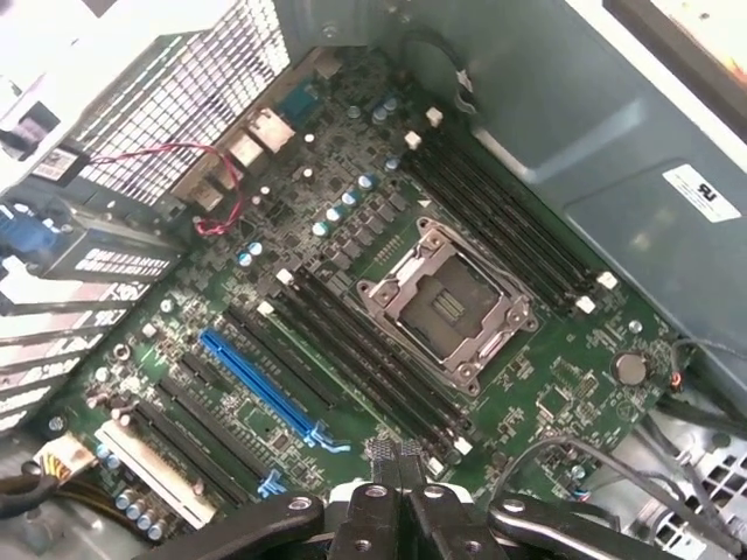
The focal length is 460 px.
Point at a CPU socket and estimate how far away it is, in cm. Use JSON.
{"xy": [455, 308], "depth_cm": 29.4}
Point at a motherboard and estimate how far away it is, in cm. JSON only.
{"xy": [395, 294], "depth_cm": 28.9}
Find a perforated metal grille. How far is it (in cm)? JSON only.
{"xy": [190, 86], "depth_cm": 20.1}
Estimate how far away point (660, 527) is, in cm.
29.9
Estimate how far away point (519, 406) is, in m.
0.295
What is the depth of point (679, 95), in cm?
15.0
